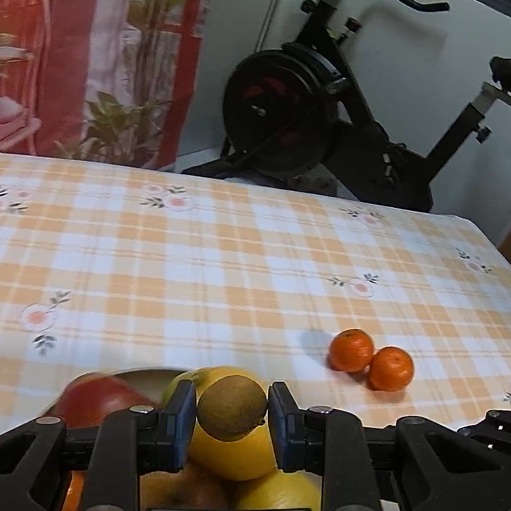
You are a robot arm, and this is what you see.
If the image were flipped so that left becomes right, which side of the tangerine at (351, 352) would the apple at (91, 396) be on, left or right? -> Right
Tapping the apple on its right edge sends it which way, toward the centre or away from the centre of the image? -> Away from the centre
